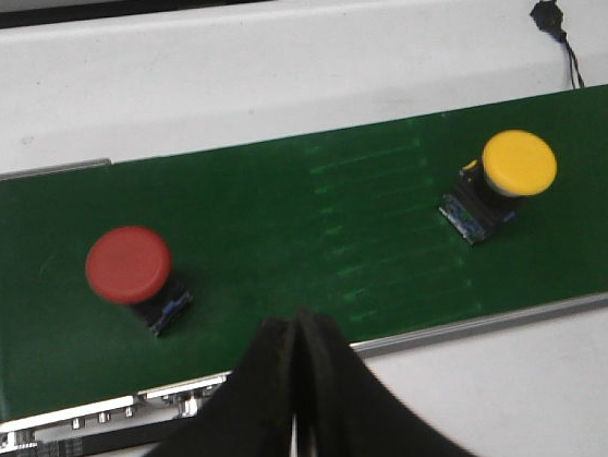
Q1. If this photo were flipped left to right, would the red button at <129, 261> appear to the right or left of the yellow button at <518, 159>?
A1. right

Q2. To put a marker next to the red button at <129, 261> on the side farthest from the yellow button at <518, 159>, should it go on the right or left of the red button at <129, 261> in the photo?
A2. left

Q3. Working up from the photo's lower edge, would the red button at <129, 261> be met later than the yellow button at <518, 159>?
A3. no

